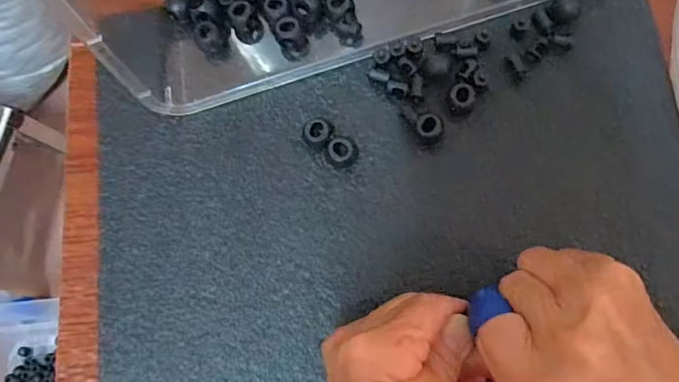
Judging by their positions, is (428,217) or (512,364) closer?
(512,364)

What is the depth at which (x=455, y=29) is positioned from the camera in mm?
294

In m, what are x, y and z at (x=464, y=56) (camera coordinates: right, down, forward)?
(0.073, -0.078, 0.291)

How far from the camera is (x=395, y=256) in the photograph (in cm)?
27.9

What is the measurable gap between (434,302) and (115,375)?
0.180 metres

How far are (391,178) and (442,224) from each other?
0.127ft

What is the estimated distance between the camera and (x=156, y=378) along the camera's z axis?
0.276m

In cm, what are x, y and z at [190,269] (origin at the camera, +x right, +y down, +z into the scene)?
(-8.4, 4.5, 28.8)

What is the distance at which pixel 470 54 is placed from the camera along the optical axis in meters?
0.290

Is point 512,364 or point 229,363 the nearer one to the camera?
point 512,364

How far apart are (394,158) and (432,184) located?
26mm

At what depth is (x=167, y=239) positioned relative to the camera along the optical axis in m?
0.294

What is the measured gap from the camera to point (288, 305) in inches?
10.94

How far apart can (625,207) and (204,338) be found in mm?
240

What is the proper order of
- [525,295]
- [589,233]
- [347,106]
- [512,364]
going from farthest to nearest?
[347,106]
[589,233]
[525,295]
[512,364]

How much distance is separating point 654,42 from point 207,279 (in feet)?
0.958

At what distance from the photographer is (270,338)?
27.5 cm

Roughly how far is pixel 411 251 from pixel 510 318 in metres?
0.081

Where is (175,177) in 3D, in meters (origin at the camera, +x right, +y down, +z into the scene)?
(-0.097, -0.008, 0.303)

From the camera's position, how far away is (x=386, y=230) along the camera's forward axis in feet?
0.924

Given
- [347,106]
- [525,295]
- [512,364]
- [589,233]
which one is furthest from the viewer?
[347,106]

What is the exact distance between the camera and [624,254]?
0.864ft
